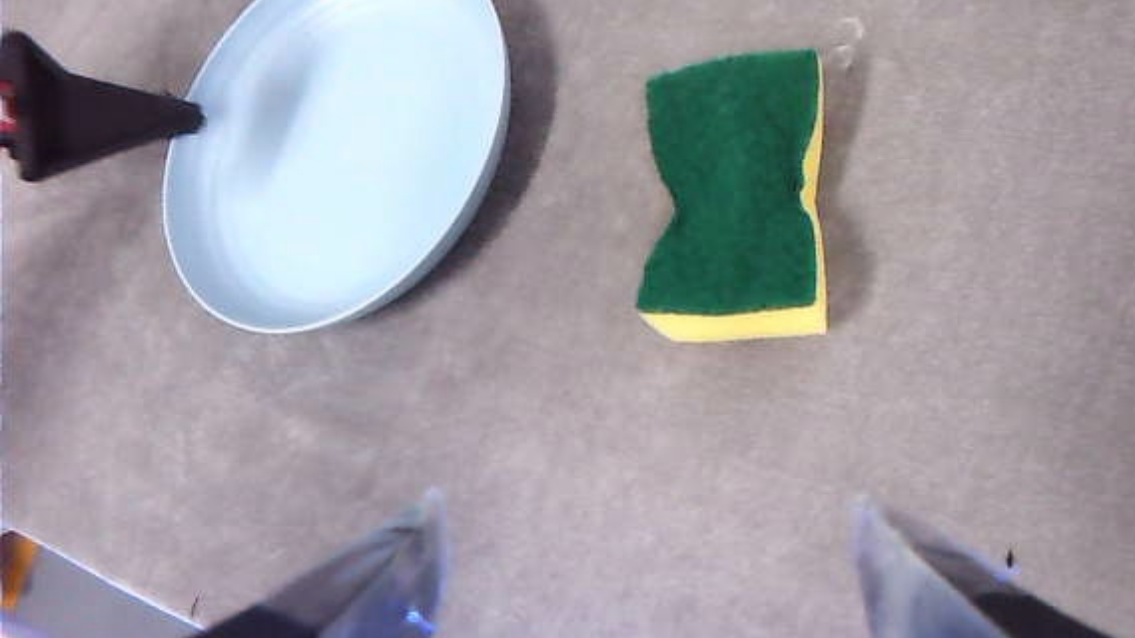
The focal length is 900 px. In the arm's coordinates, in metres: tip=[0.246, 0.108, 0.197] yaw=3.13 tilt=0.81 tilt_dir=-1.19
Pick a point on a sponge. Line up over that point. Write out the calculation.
Sponge: at (733, 272)
Going straight down, the gripper lands at: (859, 615)
Gap right in the image ≈ -0.029 m
Gap up in the image ≈ 0.113 m
Image right, in the arm's axes = (cos(yaw), sin(yaw)) = (cos(3.13), sin(3.13)) = (-1.000, 0.012)
Image up, in the arm's axes = (-sin(yaw), cos(yaw)) = (-0.012, -1.000)
Move = gap right × image right + gap up × image up = -0.029 × (-1.000, 0.012) + 0.113 × (-0.012, -1.000) = (0.028, -0.113) m
Goal = tip + move = (0.246, 0.108) + (0.028, -0.113) = (0.274, -0.005) m
Distance to move = √(0.028² + (-0.113)²) = 0.116 m
Lined up already (within 0.02 m)? 0.116 ≥ 0.02, so no
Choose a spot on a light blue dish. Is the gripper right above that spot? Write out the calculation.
Light blue dish: at (352, 96)
Going straight down, the gripper lands at: (859, 615)
Gap right in the image ≈ -0.229 m
Gap up in the image ≈ 0.248 m
Image right, in the arm's axes = (cos(yaw), sin(yaw)) = (cos(3.13), sin(3.13)) = (-1.000, 0.012)
Image up, in the arm's axes = (-sin(yaw), cos(yaw)) = (-0.012, -1.000)
Move = gap right × image right + gap up × image up = -0.229 × (-1.000, 0.012) + 0.248 × (-0.012, -1.000) = (0.226, -0.251) m
Goal = tip + move = (0.246, 0.108) + (0.226, -0.251) = (0.472, -0.143) m
Distance to move = √(0.226² + (-0.251)²) = 0.338 m
Lined up (within 0.02 m)? 0.338 ≥ 0.02, so no
